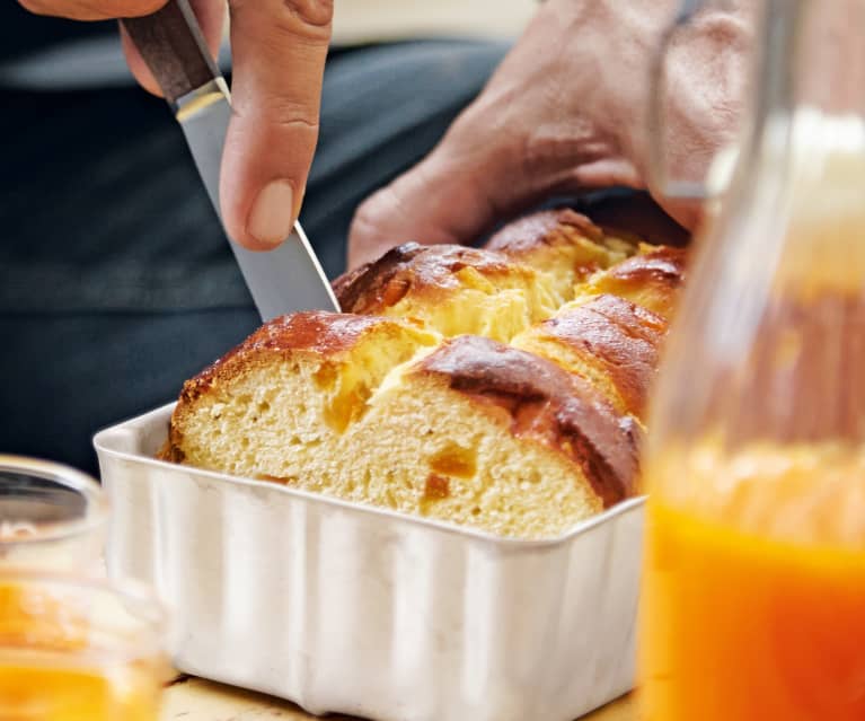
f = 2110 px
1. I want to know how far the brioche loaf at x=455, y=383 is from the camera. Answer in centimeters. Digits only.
46.2
